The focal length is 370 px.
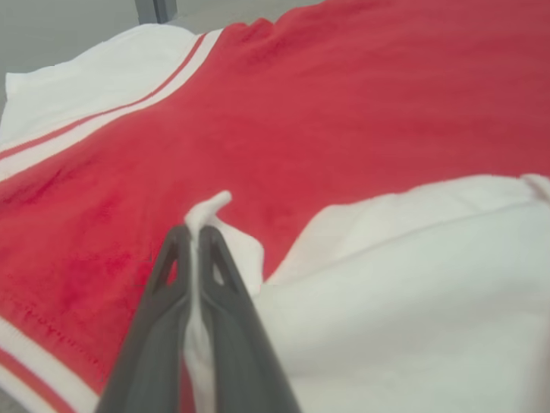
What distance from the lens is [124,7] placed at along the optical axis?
492mm

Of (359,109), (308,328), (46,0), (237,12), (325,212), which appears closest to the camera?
(308,328)

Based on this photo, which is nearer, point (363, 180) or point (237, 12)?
point (363, 180)

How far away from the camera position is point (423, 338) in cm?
10.4

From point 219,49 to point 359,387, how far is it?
0.172 metres

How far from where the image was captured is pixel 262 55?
198 millimetres

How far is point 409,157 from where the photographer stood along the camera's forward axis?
0.506ft

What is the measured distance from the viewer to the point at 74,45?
476mm

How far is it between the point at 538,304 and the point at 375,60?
0.134 meters

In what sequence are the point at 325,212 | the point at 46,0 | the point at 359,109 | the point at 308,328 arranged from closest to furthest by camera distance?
1. the point at 308,328
2. the point at 325,212
3. the point at 359,109
4. the point at 46,0

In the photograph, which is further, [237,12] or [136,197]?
[237,12]

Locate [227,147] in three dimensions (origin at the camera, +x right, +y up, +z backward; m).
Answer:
(-0.019, 0.024, -0.152)

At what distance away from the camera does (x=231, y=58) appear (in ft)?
0.636

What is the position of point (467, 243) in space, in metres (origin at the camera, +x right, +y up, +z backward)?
(0.052, -0.010, -0.116)

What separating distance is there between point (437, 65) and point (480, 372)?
14.8 centimetres

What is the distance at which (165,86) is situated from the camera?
0.184 metres

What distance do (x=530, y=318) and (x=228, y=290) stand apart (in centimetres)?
8.2

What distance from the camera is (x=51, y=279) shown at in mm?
107

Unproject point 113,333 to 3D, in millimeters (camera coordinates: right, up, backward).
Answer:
(-46, -37, -103)

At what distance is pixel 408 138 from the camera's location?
16.2 centimetres

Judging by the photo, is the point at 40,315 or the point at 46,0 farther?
the point at 46,0

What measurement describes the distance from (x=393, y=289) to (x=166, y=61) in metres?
0.168

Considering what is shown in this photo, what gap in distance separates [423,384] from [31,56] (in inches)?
21.91
